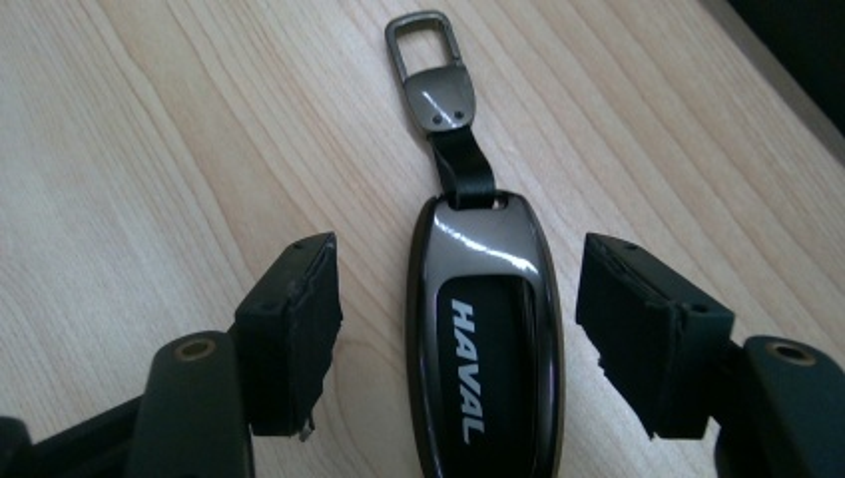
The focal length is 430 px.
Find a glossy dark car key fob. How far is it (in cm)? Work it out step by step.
Position in the image: (483, 321)
Opposite edges: (413, 248), (544, 240)
Size in pixels = √((544 − 413)² + (248 − 240)²) = 131 px
Physical size ≈ 3.5 cm
Depth = focal length × physical size ÷ size in pixels = 430 × 3.5 ÷ 131 = 11.5 cm
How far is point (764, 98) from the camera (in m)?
0.140
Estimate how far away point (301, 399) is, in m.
0.071
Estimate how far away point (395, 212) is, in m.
0.132
